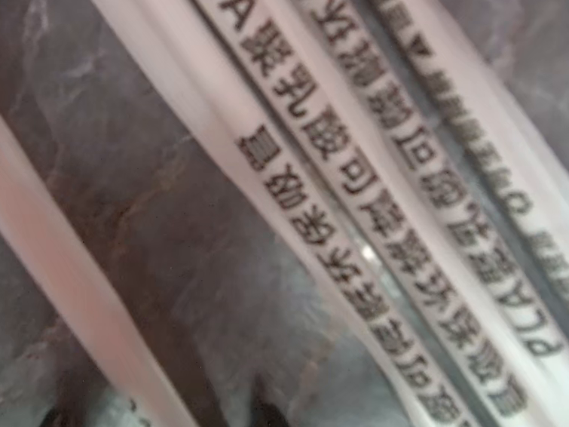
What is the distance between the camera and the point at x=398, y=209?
about 92 mm
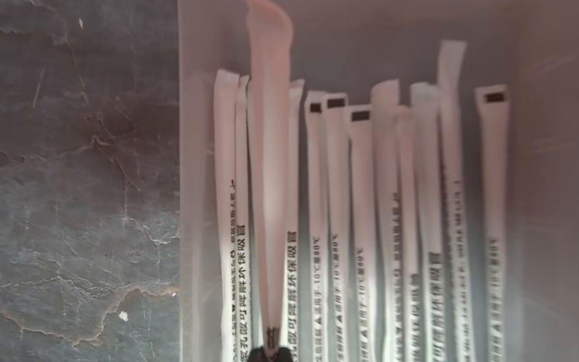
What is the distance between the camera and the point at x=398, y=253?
about 166 mm
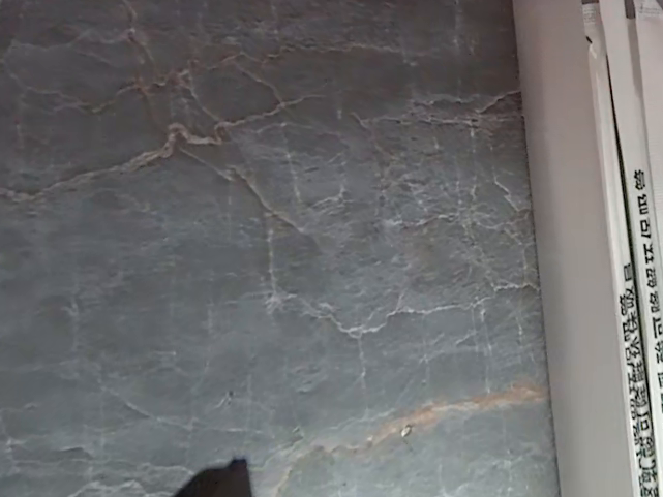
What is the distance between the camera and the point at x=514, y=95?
about 227 mm
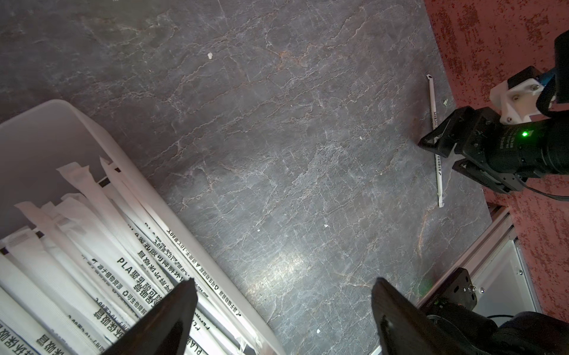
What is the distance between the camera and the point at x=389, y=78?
about 349 mm
